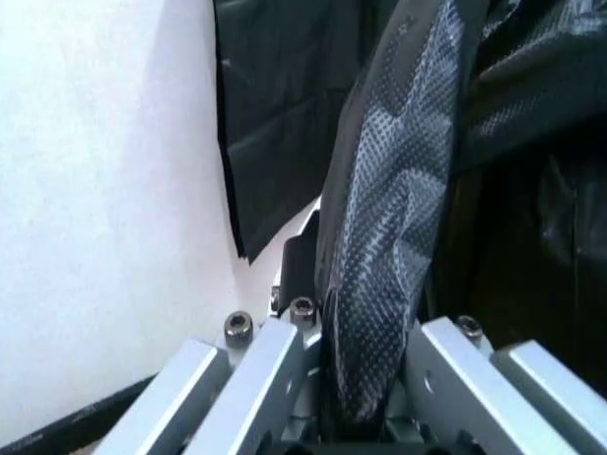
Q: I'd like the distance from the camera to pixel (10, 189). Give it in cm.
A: 29.7 centimeters
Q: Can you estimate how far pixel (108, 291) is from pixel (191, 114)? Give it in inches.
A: 7.5 inches
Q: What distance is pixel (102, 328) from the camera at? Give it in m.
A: 0.396 meters
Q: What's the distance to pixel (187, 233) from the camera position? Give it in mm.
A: 401 millimeters
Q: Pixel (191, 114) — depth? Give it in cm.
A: 34.8 centimeters
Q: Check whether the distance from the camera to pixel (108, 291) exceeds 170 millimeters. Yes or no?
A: Yes
